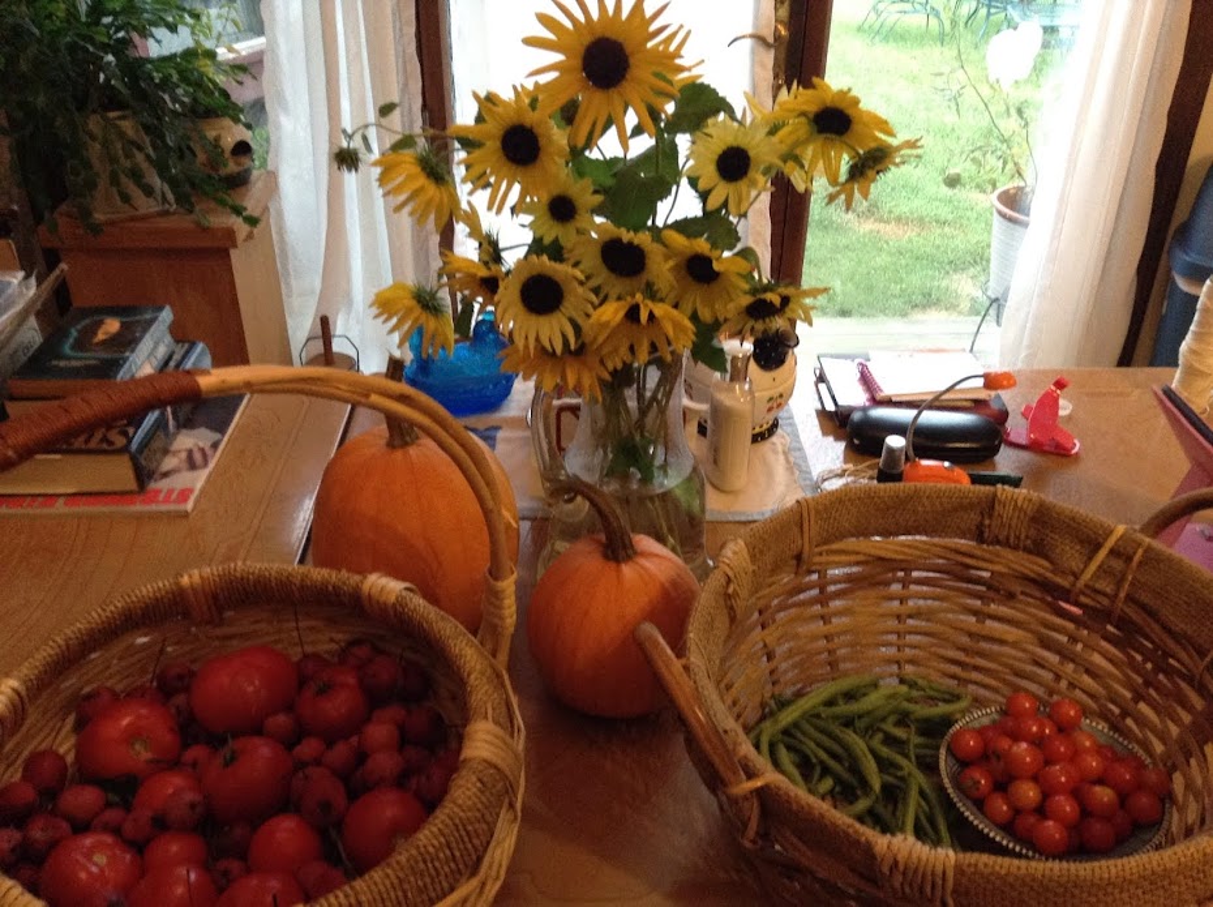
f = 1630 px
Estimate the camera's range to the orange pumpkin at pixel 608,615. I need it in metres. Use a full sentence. From where the picture was taken, the orange pumpkin at pixel 608,615 is about 1.31m away.
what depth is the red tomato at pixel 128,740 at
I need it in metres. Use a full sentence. The estimated depth of the red tomato at pixel 128,740 from the camera is 1.23m.
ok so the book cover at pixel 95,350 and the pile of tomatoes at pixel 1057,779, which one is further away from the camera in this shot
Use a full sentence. Between the book cover at pixel 95,350 and the pile of tomatoes at pixel 1057,779, the one lying at greater depth is the book cover.
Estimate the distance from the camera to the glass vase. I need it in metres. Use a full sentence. The camera is separated from the glass vase by 1.38m.
